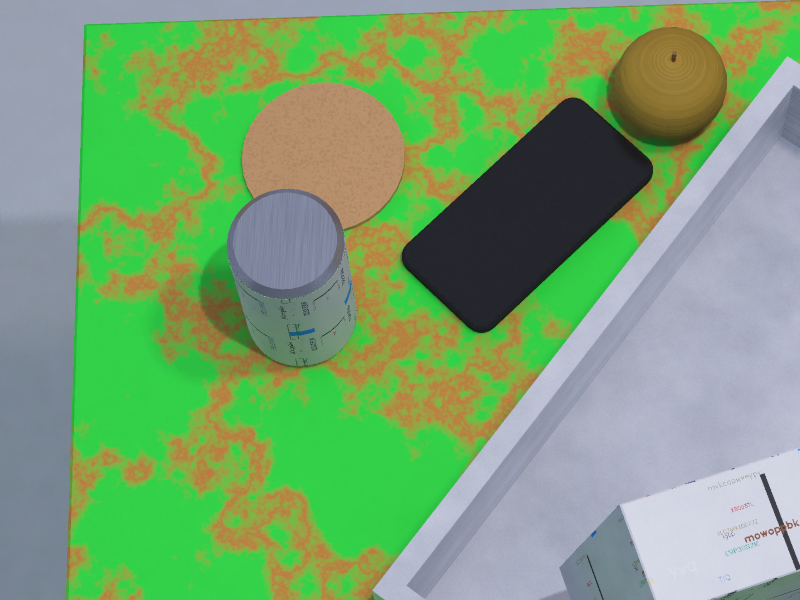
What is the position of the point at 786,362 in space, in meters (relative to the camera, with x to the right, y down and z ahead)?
(0.228, 0.037, 1.468)

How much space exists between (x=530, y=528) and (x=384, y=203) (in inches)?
8.74

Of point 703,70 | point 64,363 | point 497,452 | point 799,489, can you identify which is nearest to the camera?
point 799,489

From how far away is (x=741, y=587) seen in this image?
1.190m

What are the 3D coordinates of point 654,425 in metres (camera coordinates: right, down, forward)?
(0.149, 0.074, 1.458)

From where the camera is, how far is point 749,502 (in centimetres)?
120.3

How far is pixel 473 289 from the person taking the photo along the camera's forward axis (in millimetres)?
1487

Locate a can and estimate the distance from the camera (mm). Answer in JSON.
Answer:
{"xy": [293, 276], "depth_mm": 1373}

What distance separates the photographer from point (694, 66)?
1.475 metres

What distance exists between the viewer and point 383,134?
1.530 metres

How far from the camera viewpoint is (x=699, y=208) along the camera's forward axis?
143.1 cm

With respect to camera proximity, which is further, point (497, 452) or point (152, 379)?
point (152, 379)

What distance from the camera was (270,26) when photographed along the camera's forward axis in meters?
1.564

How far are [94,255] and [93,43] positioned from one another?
144 millimetres

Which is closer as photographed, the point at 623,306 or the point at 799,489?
the point at 799,489

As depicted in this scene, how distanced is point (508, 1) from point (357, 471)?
1235 mm

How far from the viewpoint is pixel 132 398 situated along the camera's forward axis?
4.858 ft

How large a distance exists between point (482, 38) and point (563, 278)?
168 millimetres
